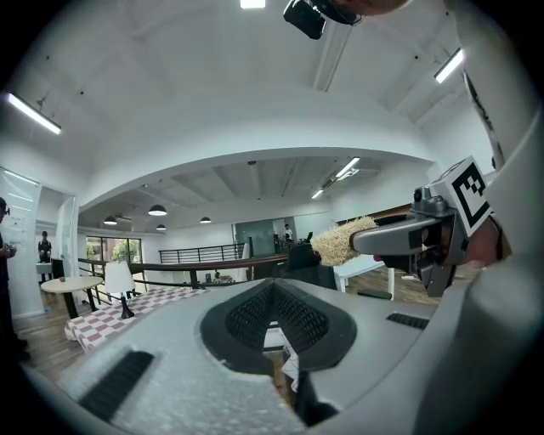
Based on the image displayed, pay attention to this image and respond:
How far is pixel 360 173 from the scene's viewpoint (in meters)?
3.913

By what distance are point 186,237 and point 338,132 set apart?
741.3 centimetres

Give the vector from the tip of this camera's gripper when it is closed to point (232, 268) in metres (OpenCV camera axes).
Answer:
(-0.397, 0.470, 1.085)

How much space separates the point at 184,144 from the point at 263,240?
569.9 cm

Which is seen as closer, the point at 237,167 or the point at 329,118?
the point at 329,118

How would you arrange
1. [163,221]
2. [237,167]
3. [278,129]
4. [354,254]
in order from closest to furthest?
[354,254]
[278,129]
[237,167]
[163,221]

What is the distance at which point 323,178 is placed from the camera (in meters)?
5.482

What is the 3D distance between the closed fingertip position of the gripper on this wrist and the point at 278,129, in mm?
1699

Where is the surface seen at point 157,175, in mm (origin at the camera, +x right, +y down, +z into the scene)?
(-1529, -539, 1351)

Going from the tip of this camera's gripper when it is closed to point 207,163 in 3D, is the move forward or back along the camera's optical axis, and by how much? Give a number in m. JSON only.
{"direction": "forward", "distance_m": 1.299}

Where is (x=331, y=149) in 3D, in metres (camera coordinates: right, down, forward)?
(0.774, -0.844, 1.460)

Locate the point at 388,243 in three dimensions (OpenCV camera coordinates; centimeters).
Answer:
(11.0, 2.7, 9.6)

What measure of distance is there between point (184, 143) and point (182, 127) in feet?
1.107

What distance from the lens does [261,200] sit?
6.463m

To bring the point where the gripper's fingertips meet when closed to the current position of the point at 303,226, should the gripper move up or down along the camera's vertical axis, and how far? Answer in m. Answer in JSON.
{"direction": "down", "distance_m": 0.521}

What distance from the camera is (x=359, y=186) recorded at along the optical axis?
4.747m

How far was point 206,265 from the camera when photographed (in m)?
1.176

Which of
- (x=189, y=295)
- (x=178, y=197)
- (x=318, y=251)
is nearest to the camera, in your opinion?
(x=318, y=251)

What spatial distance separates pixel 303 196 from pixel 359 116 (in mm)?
5181

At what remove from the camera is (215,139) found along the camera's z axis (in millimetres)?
1362

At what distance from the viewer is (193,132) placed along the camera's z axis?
1381 mm

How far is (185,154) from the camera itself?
52.17 inches

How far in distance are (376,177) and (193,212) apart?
8.259 metres

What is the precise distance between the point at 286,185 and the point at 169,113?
487.8 centimetres

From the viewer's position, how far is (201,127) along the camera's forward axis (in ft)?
4.565

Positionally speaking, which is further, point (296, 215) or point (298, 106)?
point (296, 215)
